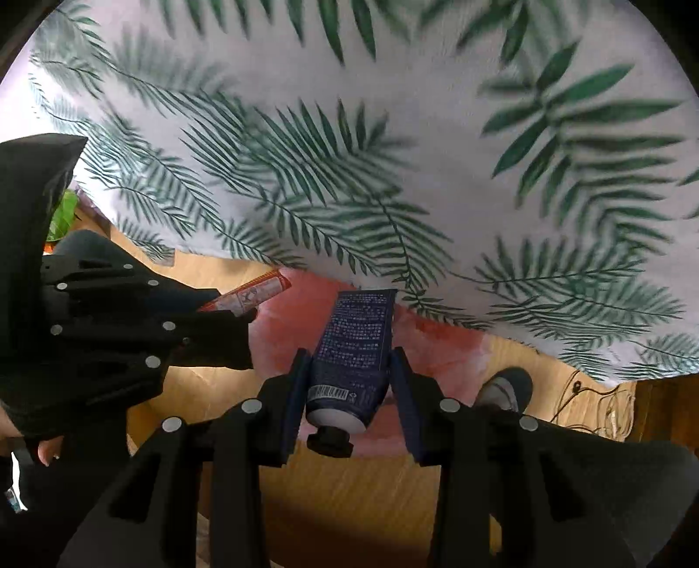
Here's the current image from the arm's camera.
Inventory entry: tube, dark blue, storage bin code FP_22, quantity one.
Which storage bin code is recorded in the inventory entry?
Bin code FP_22
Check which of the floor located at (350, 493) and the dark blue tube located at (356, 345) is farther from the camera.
floor
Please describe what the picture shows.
A black gripper holds a dark blue tube with a white and black cap end above a wooden-looking floor, beside a white cloth printed with green leaves, while another black gripper at the left holds a small red item.
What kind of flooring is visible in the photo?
The flooring is light brown and has the appearance of wood.
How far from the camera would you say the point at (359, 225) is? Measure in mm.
176
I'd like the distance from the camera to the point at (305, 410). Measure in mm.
98
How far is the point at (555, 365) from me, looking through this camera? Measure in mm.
489
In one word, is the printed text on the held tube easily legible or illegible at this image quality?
Illegible
